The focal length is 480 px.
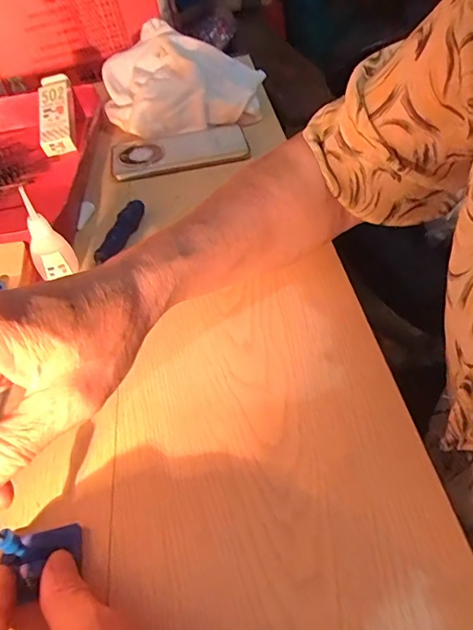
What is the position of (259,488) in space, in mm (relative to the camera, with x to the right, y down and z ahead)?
(14, 105, 288)

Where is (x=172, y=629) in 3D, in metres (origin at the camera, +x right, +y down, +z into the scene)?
(-0.032, 0.156, 0.237)

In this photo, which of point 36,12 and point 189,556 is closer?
point 189,556

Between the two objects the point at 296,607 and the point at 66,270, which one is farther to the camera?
the point at 66,270

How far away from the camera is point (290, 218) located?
332 millimetres

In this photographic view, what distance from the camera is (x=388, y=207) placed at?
0.360m

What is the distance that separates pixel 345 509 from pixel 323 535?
0.77 inches

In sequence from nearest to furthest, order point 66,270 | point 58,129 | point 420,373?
point 66,270 < point 58,129 < point 420,373

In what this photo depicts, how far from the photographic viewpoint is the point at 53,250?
1.357 feet

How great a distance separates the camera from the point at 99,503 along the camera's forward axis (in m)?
0.290

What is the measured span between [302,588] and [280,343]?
16.9 centimetres

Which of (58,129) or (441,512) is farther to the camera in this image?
(58,129)

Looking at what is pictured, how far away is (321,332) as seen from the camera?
1.210ft

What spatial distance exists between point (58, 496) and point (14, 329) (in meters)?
0.151

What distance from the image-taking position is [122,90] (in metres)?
0.630

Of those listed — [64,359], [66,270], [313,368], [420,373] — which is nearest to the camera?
[64,359]

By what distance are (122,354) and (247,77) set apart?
1.729 feet

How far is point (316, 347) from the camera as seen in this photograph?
1.180 feet

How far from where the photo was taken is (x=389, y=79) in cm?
30.3

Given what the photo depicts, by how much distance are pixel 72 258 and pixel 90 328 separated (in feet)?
0.798

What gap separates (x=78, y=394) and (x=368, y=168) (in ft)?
0.818

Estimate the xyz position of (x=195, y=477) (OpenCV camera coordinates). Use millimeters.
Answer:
(-26, 101, 296)

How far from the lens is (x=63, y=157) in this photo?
0.597 meters
